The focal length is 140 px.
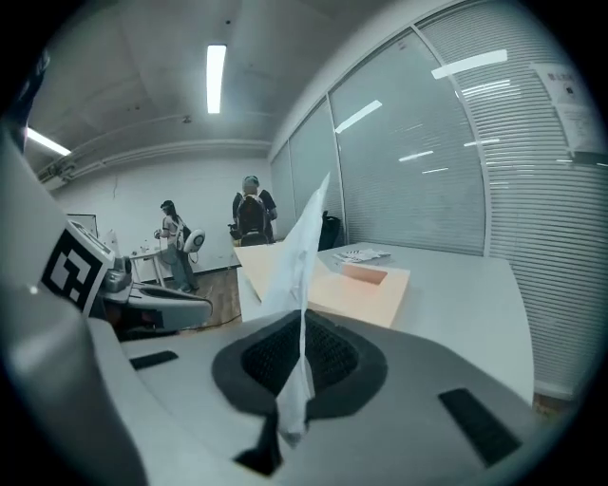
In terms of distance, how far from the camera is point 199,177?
256.2cm

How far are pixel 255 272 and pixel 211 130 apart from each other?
3.32 metres

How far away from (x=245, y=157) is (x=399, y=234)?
341.7 cm

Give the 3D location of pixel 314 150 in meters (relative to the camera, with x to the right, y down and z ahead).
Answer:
(0.135, -1.079, 1.547)

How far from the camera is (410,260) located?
1.931 ft

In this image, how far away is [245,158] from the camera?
291.2 cm

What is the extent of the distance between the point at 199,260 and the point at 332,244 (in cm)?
296.5

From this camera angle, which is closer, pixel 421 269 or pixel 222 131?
pixel 421 269

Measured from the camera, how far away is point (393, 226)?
912 millimetres

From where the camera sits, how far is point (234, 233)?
272.5 centimetres

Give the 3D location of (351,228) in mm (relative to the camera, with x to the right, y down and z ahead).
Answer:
(439, -116, 1290)

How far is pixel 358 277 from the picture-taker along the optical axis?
472mm

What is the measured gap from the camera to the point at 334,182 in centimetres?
136.4

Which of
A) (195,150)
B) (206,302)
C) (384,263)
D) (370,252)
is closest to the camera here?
(206,302)

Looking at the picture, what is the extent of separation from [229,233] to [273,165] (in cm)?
175.4

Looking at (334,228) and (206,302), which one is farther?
(334,228)

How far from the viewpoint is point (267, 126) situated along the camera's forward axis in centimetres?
242.2

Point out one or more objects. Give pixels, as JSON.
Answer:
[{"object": "paper", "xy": [294, 266]}]
